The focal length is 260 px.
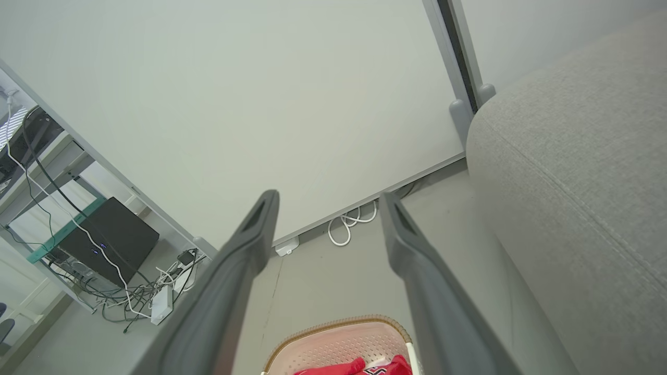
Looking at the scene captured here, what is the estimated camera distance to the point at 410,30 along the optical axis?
1.914ft

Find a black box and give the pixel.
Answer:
(109, 240)

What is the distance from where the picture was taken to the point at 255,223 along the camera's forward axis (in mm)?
86

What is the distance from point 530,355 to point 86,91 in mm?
1146

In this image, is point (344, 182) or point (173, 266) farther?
point (173, 266)

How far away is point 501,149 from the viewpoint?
0.336m

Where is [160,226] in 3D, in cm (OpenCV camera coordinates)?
(-155.2, 37.0, 229.8)

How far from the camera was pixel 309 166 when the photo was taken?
779 mm

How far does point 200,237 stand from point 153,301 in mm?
596

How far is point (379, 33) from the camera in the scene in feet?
1.921

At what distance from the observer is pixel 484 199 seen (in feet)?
1.428

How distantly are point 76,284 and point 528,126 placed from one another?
247.6 cm

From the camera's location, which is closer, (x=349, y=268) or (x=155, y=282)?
(x=349, y=268)

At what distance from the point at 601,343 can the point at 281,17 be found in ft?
2.357

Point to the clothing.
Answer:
(360, 367)

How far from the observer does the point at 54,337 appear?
1676 millimetres

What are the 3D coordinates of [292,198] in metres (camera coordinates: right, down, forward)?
(-0.126, 0.039, 0.841)

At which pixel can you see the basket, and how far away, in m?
[338,338], 0.487 m

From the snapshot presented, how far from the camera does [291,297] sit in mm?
802

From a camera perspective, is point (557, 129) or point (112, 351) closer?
point (557, 129)
